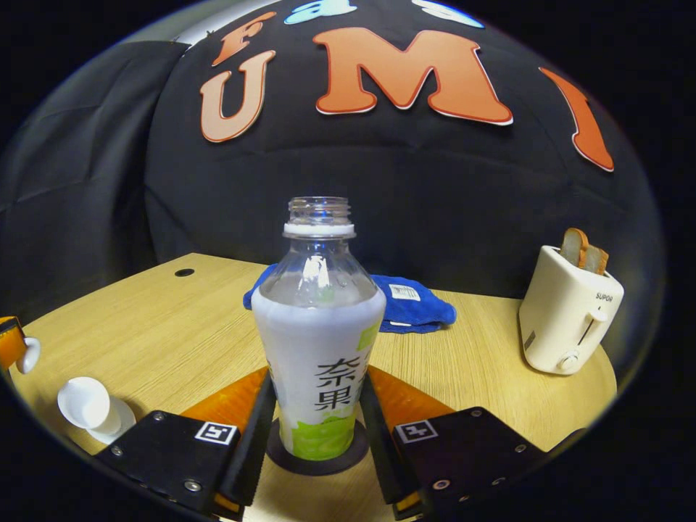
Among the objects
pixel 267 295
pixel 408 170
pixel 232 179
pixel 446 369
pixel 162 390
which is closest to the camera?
pixel 267 295

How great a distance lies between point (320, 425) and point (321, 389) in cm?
4.4

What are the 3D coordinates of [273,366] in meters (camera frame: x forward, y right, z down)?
(0.096, -0.034, 0.057)

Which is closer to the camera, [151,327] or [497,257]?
[151,327]

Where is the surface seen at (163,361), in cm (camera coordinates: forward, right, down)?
(21.6, -25.0, 16.0)

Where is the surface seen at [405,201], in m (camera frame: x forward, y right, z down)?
(0.410, 0.109, -0.125)

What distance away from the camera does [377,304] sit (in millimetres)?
94

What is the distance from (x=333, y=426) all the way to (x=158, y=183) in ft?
3.12

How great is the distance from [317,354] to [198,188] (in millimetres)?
698

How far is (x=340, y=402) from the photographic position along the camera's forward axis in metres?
0.10

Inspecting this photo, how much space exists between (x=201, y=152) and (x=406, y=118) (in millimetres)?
558

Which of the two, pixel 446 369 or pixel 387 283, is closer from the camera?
pixel 446 369

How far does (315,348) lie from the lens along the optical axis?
0.08 metres

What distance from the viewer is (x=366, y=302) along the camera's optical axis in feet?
0.30

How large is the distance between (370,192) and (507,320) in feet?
1.30

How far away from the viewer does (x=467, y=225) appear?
0.39 metres

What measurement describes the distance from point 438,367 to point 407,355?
5.2cm

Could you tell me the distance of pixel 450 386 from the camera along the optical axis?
0.768 feet

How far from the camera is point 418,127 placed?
0.34 meters

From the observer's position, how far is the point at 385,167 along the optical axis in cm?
39.1

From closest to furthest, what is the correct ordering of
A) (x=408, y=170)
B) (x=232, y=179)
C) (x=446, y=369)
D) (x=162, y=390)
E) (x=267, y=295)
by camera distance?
1. (x=267, y=295)
2. (x=162, y=390)
3. (x=446, y=369)
4. (x=408, y=170)
5. (x=232, y=179)

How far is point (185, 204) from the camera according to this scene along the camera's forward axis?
594mm

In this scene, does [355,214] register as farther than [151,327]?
Yes
